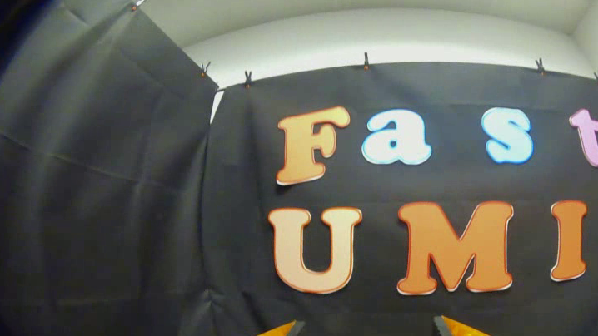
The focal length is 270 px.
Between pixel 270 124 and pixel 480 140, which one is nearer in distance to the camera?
pixel 480 140

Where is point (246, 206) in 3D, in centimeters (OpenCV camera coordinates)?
(-17.8, 13.9, 86.5)

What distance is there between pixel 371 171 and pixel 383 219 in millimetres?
156

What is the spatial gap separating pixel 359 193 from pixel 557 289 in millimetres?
676

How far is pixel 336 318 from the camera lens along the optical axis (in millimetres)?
632

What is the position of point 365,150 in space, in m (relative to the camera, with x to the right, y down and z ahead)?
(0.186, -0.060, 0.744)

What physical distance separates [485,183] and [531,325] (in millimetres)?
504

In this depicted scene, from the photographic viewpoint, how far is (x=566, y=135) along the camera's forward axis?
499mm

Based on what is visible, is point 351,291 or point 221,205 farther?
point 221,205

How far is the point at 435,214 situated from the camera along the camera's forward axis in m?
0.601

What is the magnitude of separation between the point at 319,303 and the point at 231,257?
1.126 ft

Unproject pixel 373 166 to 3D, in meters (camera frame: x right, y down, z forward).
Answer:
(0.205, -0.006, 0.719)

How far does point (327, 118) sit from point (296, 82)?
22.7 centimetres

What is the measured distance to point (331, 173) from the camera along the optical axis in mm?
763

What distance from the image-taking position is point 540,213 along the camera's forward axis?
48.5 centimetres

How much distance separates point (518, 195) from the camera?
52.8cm

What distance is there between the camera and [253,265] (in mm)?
815

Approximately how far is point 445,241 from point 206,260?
29.74 inches

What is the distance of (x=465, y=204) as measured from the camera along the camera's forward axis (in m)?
0.584

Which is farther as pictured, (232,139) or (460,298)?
(232,139)

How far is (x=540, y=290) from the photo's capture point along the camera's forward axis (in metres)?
0.417
